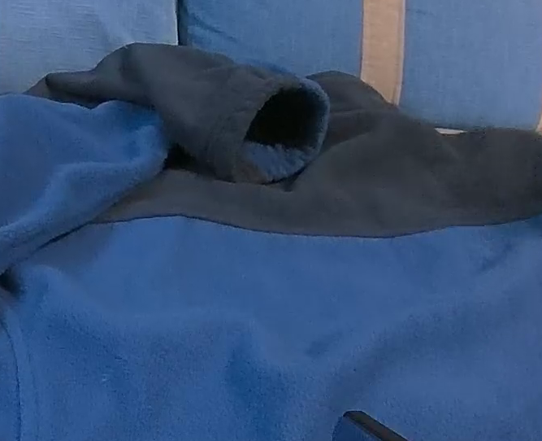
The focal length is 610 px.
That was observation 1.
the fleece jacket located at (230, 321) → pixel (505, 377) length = 0.133 m.
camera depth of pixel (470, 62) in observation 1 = 0.559 m.
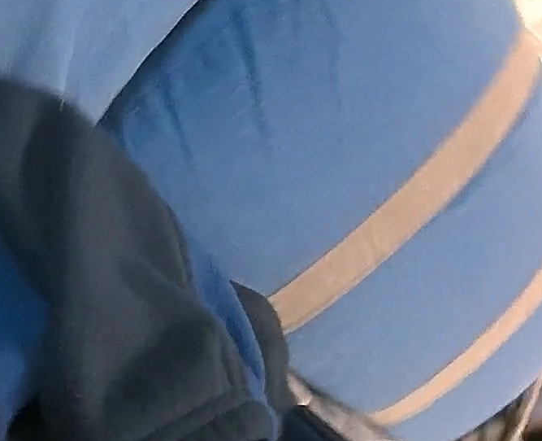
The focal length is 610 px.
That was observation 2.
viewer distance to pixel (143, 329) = 0.188 m.
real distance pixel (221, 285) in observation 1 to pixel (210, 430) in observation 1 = 0.097 m.
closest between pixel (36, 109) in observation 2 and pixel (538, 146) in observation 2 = Pixel (36, 109) in observation 2.
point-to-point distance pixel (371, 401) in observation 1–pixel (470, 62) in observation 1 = 0.420 m.
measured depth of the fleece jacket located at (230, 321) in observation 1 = 0.267 m.
